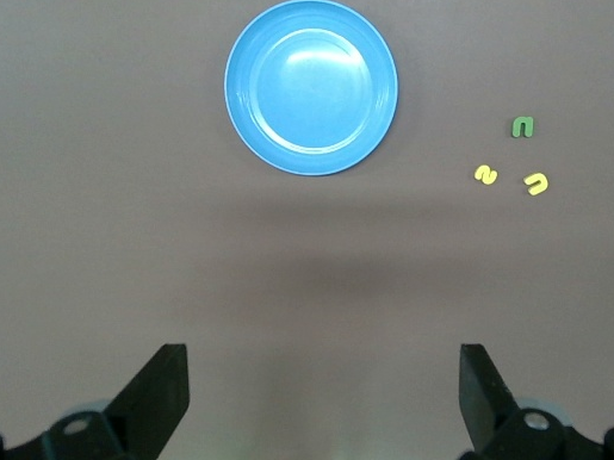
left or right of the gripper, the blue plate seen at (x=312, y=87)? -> Pretty sure it's left.
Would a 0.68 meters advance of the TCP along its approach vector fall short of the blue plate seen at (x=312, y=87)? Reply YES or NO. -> NO
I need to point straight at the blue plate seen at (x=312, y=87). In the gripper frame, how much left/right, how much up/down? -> Move the gripper 0.039 meters to the left and 0.136 meters up.
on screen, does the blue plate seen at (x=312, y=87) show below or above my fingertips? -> The blue plate seen at (x=312, y=87) appears above the fingertips in the photo.
